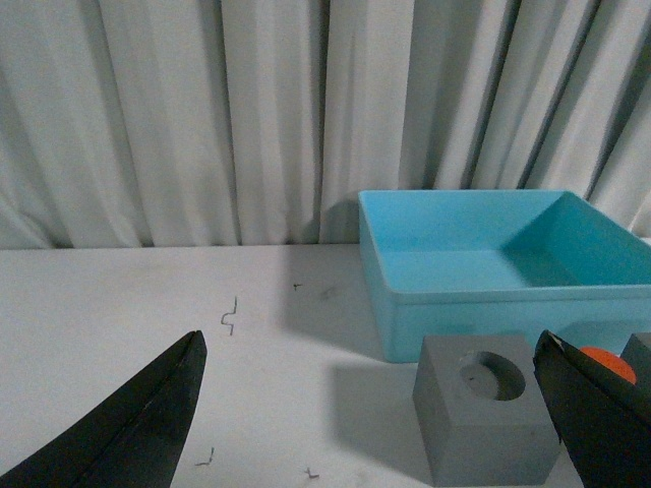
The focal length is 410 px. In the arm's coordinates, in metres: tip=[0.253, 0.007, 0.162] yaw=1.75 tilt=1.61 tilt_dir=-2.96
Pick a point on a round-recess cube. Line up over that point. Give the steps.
Round-recess cube: pixel (486, 409)
Spot straight below the gripper: below the picture
Gap right in the picture ≈ 0.111 m
Gap up in the picture ≈ 0.120 m
Picture right, in the arm's axes = (cos(yaw), sin(yaw)) = (cos(1.75), sin(1.75)) = (-0.178, 0.984)
Picture up, in the arm's axes = (-sin(yaw), cos(yaw)) = (-0.984, -0.178)
Move = gap right · picture right + gap up · picture up = 0.111 · (-0.178, 0.984) + 0.120 · (-0.984, -0.178) = (-0.138, 0.088) m
Goal = tip + move = (0.253, 0.007) + (-0.138, 0.088) = (0.115, 0.095) m
Distance to move = √((-0.138)² + 0.088²) = 0.164 m
Lined up already (within 0.02 m)? 0.164 ≥ 0.02, so no
